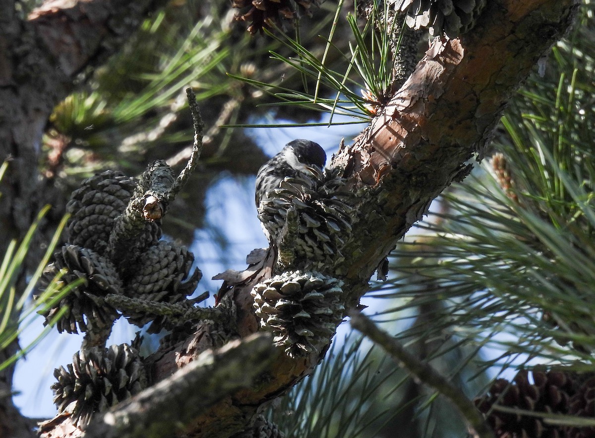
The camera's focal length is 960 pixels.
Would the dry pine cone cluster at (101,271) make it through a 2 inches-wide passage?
No.
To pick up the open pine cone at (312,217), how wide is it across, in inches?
2 inches.
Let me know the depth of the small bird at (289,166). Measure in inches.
23 inches.
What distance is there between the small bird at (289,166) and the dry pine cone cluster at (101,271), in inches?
5 inches.
